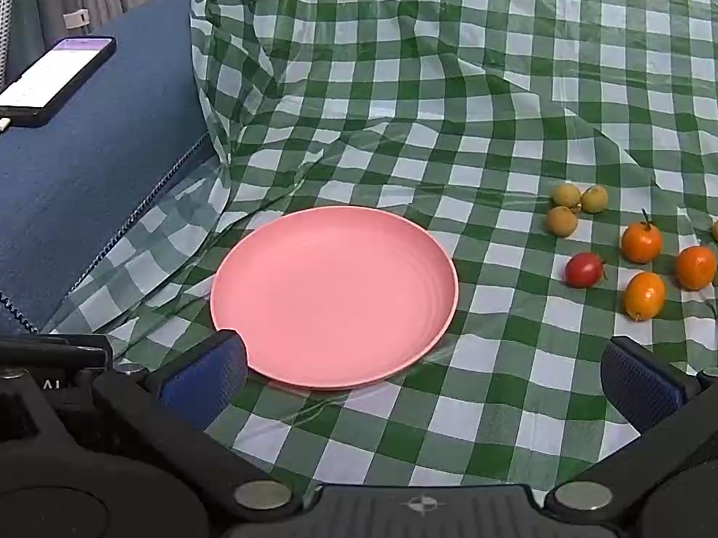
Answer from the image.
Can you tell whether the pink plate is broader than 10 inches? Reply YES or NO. NO
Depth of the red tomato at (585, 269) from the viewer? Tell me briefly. The red tomato at (585, 269) is at a depth of 17.5 inches.
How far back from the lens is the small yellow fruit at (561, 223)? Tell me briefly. In this image, the depth of the small yellow fruit at (561, 223) is roughly 19.7 inches.
